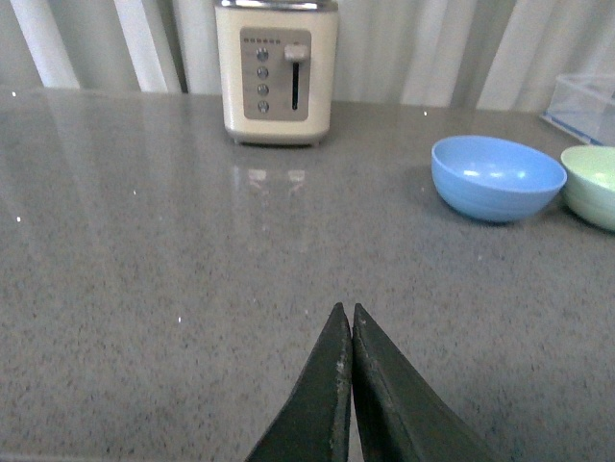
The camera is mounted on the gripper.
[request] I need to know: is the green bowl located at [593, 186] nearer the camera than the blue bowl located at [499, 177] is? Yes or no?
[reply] Yes.
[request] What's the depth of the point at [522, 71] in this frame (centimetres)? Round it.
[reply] 69 centimetres.
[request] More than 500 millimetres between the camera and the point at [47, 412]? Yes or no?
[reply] No.
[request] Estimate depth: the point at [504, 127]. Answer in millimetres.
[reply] 684 millimetres.
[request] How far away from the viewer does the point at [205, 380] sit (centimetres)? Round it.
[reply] 24 centimetres.
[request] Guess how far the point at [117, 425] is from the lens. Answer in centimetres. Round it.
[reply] 21 centimetres.
